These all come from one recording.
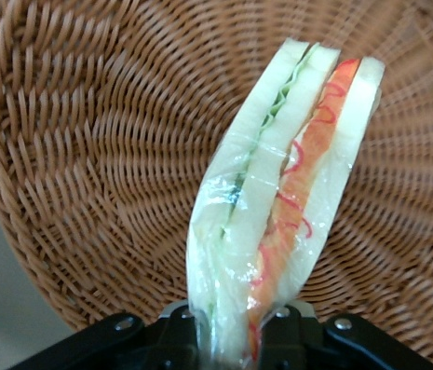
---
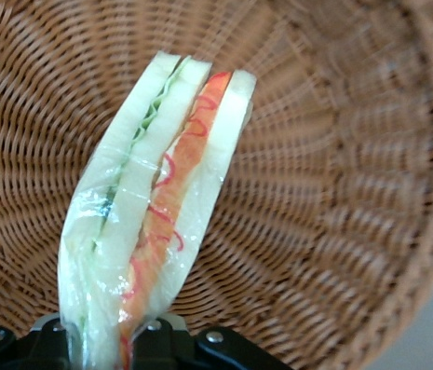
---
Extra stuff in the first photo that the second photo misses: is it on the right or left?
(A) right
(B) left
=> B
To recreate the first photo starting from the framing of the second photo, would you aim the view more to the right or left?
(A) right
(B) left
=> B
